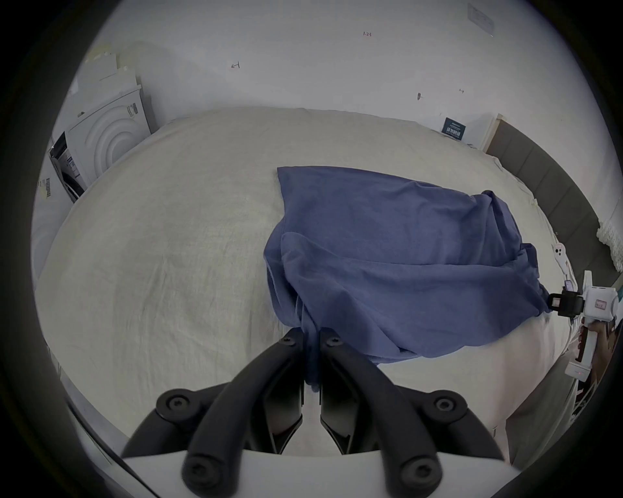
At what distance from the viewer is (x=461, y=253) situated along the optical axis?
0.225 m

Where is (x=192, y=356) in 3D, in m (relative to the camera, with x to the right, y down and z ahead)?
(-0.124, 0.111, 0.143)

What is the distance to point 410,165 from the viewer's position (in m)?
0.388

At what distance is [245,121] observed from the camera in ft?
1.777

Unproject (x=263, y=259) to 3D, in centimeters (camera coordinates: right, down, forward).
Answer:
(-5.8, 1.3, 21.5)

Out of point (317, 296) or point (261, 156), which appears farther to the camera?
point (261, 156)

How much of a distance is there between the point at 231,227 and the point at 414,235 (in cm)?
26.1

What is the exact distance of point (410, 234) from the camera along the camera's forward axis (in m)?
0.241

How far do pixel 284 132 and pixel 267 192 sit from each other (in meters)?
0.289

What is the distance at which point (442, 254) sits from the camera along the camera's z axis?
22.2 centimetres

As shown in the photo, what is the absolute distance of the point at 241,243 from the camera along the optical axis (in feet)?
0.742

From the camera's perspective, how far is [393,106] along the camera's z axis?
2.430 feet

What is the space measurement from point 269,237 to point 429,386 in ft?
0.869

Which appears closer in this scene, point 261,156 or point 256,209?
point 256,209

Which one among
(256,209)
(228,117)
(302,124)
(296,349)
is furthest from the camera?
(228,117)

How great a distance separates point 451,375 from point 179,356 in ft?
1.010

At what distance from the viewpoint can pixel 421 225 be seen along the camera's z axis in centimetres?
25.3

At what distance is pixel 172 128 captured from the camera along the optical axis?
57.5 centimetres

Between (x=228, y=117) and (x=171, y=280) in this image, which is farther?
(x=228, y=117)

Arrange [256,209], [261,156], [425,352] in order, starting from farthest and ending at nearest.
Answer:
[261,156] → [256,209] → [425,352]

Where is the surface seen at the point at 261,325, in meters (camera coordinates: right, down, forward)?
(-0.051, 0.077, 0.172)

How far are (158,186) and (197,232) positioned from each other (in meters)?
0.214

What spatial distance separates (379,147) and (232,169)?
37.8 centimetres
